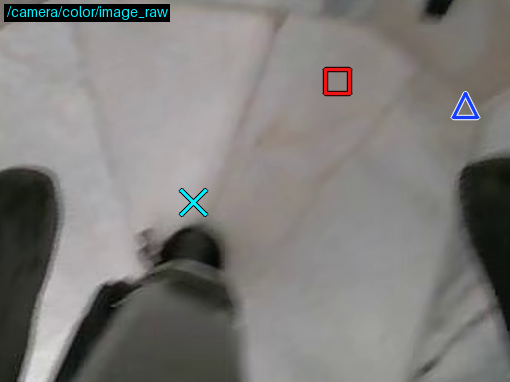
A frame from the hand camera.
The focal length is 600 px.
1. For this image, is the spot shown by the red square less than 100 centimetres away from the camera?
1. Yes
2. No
1
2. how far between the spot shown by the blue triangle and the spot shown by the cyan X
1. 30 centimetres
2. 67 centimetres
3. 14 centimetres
1
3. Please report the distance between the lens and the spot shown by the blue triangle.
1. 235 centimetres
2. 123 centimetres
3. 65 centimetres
3
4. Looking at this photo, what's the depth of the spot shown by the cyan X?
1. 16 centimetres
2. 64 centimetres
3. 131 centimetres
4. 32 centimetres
2
